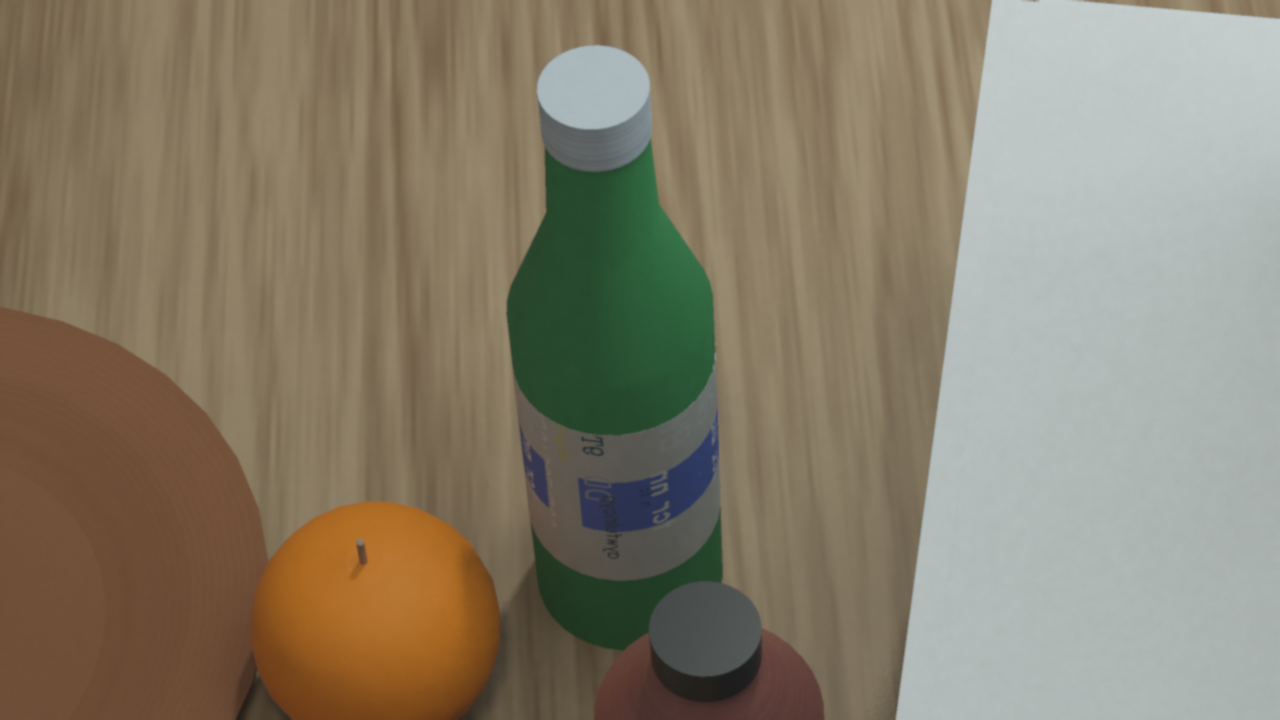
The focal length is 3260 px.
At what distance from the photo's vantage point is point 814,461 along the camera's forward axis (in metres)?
1.075

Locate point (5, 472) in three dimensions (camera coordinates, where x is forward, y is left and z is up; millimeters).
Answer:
(1080, 210, -37)

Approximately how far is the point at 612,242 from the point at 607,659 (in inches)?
7.31

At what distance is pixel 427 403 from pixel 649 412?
0.176m

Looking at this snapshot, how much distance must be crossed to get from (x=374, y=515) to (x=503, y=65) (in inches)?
10.05

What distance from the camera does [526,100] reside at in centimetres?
117.8

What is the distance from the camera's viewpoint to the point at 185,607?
1.036m

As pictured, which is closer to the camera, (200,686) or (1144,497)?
(1144,497)

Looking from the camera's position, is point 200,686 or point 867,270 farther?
point 867,270

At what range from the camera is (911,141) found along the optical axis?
1.158 meters

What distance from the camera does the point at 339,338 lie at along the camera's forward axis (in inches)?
43.87

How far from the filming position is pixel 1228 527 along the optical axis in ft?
2.571

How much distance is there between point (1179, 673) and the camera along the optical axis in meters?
0.759

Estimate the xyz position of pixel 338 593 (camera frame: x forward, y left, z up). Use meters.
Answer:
(0.967, 0.089, -0.069)

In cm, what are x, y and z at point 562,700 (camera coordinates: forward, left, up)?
(102.3, 2.4, -10.7)

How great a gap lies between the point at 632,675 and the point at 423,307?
263 mm

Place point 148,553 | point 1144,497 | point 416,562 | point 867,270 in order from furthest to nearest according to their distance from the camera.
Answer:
point 867,270, point 148,553, point 416,562, point 1144,497

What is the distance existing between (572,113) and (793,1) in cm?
35.4

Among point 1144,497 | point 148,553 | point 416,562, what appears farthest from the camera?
point 148,553

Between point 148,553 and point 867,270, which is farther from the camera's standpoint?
point 867,270

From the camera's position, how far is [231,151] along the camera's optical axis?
1168 millimetres

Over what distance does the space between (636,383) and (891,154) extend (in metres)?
0.260

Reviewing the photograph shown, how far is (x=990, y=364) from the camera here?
817 mm
